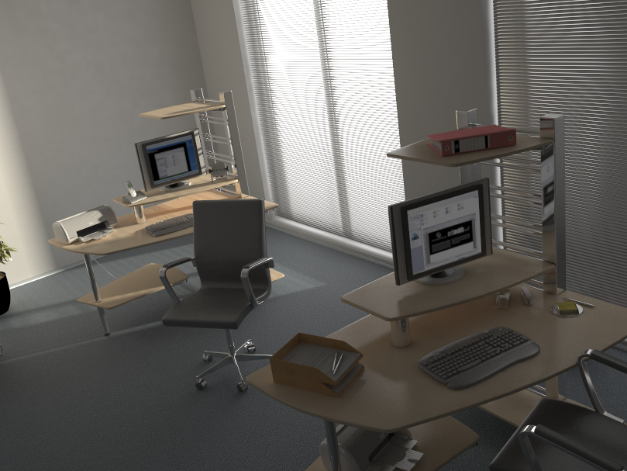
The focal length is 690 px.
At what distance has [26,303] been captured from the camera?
19.3 ft

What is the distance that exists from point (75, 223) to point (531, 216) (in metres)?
3.14

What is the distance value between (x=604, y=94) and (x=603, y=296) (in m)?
1.20

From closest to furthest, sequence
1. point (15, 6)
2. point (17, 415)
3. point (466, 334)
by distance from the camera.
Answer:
point (466, 334) → point (17, 415) → point (15, 6)

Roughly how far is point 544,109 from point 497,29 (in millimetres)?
555

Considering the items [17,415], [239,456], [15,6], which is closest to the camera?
[239,456]

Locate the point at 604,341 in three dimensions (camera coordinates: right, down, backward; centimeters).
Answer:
(117, 43, -282)

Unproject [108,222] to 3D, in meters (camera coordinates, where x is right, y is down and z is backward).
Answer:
(-1.53, -0.10, -5.08)

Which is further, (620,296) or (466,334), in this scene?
(620,296)

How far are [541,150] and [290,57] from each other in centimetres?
346

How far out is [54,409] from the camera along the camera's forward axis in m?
4.23

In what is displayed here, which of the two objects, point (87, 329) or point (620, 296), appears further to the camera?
point (87, 329)

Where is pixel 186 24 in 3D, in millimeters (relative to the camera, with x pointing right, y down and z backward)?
(-1267, -2101, -6794)

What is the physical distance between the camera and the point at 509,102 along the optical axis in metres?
4.24

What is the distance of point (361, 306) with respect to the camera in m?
3.04

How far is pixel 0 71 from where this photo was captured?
584cm

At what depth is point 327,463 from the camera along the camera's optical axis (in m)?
2.94

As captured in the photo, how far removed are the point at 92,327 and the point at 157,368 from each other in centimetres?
99

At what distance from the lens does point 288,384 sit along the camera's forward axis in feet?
9.20

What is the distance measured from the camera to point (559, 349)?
2811 mm

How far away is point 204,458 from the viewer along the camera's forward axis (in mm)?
3602

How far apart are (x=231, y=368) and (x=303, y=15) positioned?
9.96 ft

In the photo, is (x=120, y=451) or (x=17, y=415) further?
(x=17, y=415)
